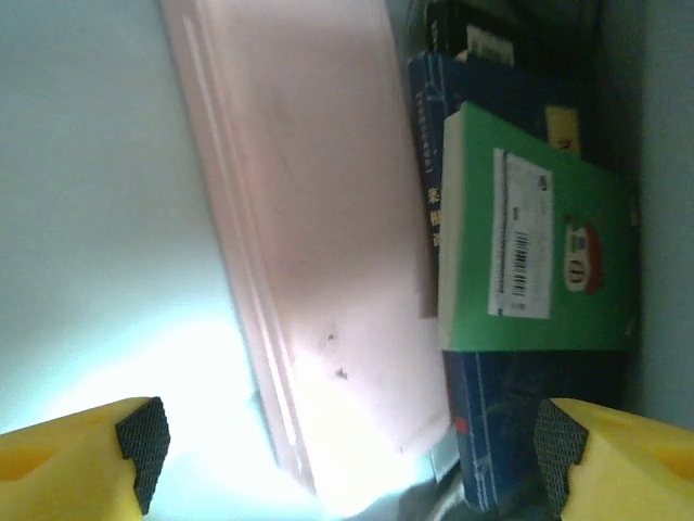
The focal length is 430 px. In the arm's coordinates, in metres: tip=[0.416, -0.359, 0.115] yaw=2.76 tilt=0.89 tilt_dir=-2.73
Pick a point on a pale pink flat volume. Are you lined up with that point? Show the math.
Pale pink flat volume: at (316, 217)
Where the gripper would land if it went straight down: (213, 382)
Offset right in the picture ≈ 0.018 m
Offset up in the picture ≈ 0.055 m
Picture right, in the arm's axes = (cos(yaw), sin(yaw)) = (cos(2.76), sin(2.76)) = (-0.928, 0.372)
Picture up, in the arm's axes = (-sin(yaw), cos(yaw)) = (-0.372, -0.928)
Move = offset right × picture right + offset up × picture up = 0.018 × (-0.928, 0.372) + 0.055 × (-0.372, -0.928) = (-0.037, -0.044) m
Target = tip + move = (0.416, -0.359) + (-0.037, -0.044) = (0.379, -0.403) m
Length of the move = √((-0.037)² + (-0.044)²) = 0.057 m
Lined up (within 0.02 m)? 0.057 ≥ 0.02, so no
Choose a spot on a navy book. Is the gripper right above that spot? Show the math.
Navy book: at (499, 435)
Where the gripper would land if it went straight down: (213, 382)
Offset right in the picture ≈ 0.109 m
Offset up in the picture ≈ -0.027 m
Picture right, in the arm's axes = (cos(yaw), sin(yaw)) = (cos(2.76), sin(2.76)) = (-0.928, 0.372)
Picture up, in the arm's axes = (-sin(yaw), cos(yaw)) = (-0.372, -0.928)
Move = offset right × picture right + offset up × picture up = 0.109 × (-0.928, 0.372) + (-0.027) × (-0.372, -0.928) = (-0.091, 0.066) m
Target = tip + move = (0.416, -0.359) + (-0.091, 0.066) = (0.325, -0.293) m
Length of the move = √((-0.091)² + 0.066²) = 0.112 m
Lined up (within 0.02 m)? 0.112 ≥ 0.02, so no
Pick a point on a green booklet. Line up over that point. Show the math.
Green booklet: at (537, 250)
Where the gripper would land if it went straight down: (213, 382)
Offset right in the picture ≈ 0.110 m
Offset up in the picture ≈ 0.049 m
Picture right, in the arm's axes = (cos(yaw), sin(yaw)) = (cos(2.76), sin(2.76)) = (-0.928, 0.372)
Picture up, in the arm's axes = (-sin(yaw), cos(yaw)) = (-0.372, -0.928)
Move = offset right × picture right + offset up × picture up = 0.110 × (-0.928, 0.372) + 0.049 × (-0.372, -0.928) = (-0.120, -0.005) m
Target = tip + move = (0.416, -0.359) + (-0.120, -0.005) = (0.296, -0.364) m
Length of the move = √((-0.120)² + (-0.005)²) = 0.120 m
Lined up before the move (within 0.02 m)? 0.120 ≥ 0.02, so no
